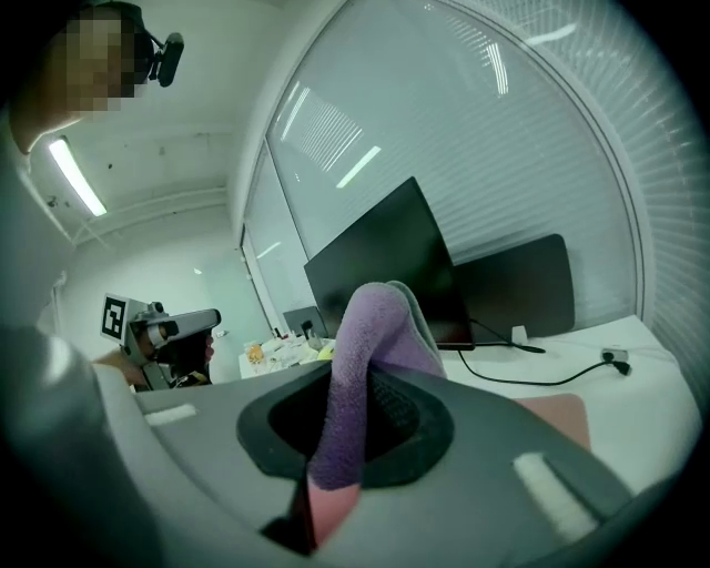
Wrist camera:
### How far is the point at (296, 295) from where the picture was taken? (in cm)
137.1 centimetres

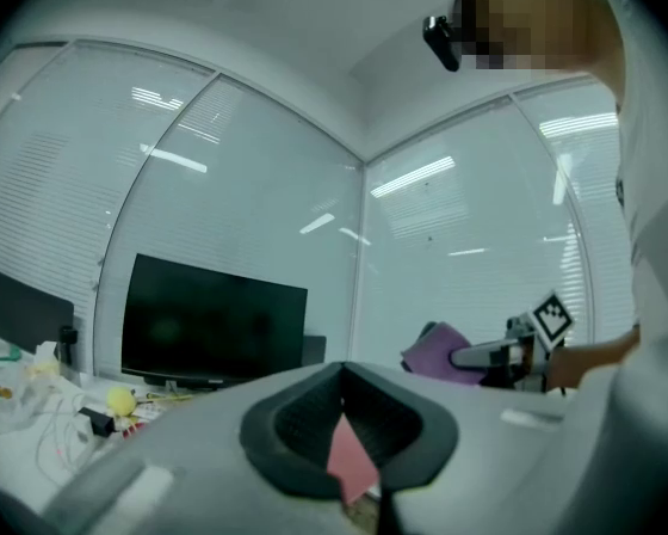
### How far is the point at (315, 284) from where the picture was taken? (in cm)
103.4 centimetres

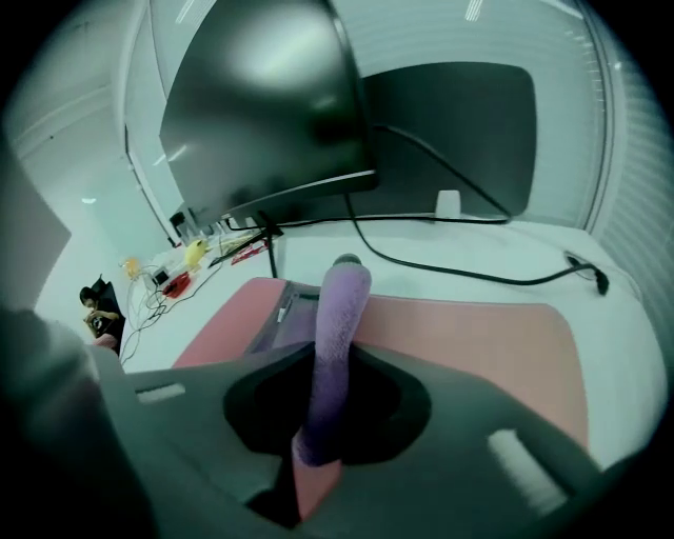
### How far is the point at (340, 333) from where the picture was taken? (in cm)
9.2 centimetres

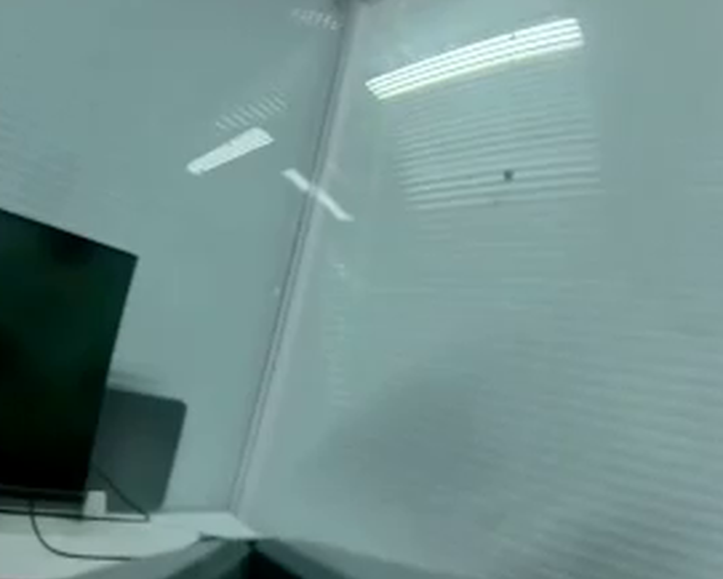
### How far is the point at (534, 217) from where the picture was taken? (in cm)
79.2 centimetres

